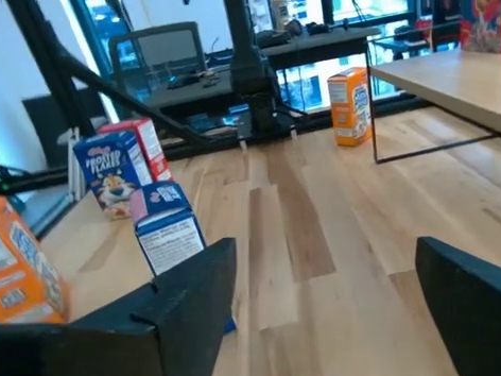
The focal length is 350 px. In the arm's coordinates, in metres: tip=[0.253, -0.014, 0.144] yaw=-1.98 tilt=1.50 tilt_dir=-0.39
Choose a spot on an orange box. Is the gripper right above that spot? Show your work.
Orange box: at (6, 274)
Going straight down, the gripper lands: below the picture
Gap right in the picture: about -0.281 m
Gap up in the picture: about 0.145 m
Picture right, in the arm's axes = (cos(yaw), sin(yaw)) = (cos(-1.98), sin(-1.98)) = (-0.398, -0.917)
Picture up, in the arm's axes = (-sin(yaw), cos(yaw)) = (0.917, -0.398)
Move = gap right * picture right + gap up * picture up = -0.281 * (-0.398, -0.917) + 0.145 * (0.917, -0.398) = (0.245, 0.200) m
Goal = tip + move = (0.253, -0.014) + (0.245, 0.200) = (0.498, 0.186) m
Length of the move = sqrt(0.245^2 + 0.200^2) = 0.316 m
Lined up (within 0.02 m)? 0.316 >= 0.02, so no
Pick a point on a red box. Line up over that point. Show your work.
Red box: at (497, 20)
Going straight down, the gripper lands: below the picture
Gap right in the picture: about 0.224 m
Gap up in the picture: about 0.345 m
Picture right, in the arm's axes = (cos(yaw), sin(yaw)) = (cos(-1.98), sin(-1.98)) = (-0.398, -0.917)
Picture up, in the arm's axes = (-sin(yaw), cos(yaw)) = (0.917, -0.398)
Move = gap right * picture right + gap up * picture up = 0.224 * (-0.398, -0.917) + 0.345 * (0.917, -0.398) = (0.227, -0.343) m
Goal = tip + move = (0.253, -0.014) + (0.227, -0.343) = (0.480, -0.357) m
Length of the move = sqrt(0.227^2 + (-0.343)^2) = 0.411 m
Lined up to begin with (within 0.02 m)? 0.411 >= 0.02, so no
